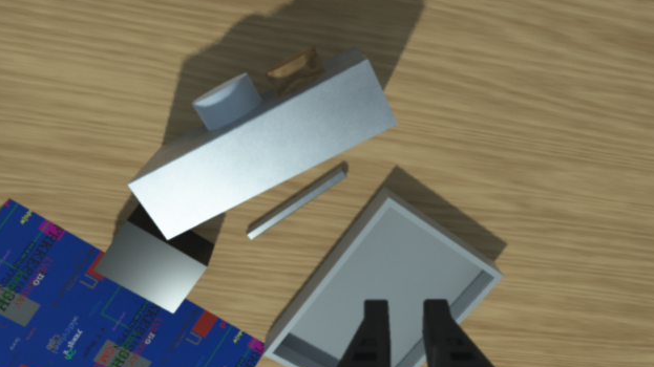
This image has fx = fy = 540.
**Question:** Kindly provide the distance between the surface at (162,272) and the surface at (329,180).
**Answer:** 9.1 centimeters

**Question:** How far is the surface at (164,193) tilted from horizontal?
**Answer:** 0 deg

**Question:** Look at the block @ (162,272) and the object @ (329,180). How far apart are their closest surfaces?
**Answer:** 1.8 centimeters

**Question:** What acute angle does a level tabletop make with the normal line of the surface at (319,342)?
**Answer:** 90 deg

